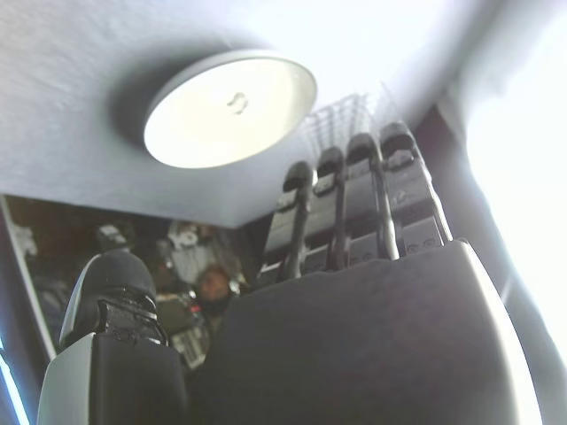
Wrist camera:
[request] Which of pixel (416, 45) and pixel (480, 81) is the camera farther from?
[reply] Pixel (480, 81).
[request] Give me the depth of pixel (347, 57).
[reply] Approx. 34.7 cm.
[request] how much further back is pixel (503, 220) compared to pixel (126, 19)
[reply] Approx. 43.9 cm.
[request] I'm trying to figure out if pixel (496, 244) or pixel (6, 147) is closer to the camera. Which?
[reply] Pixel (6, 147).
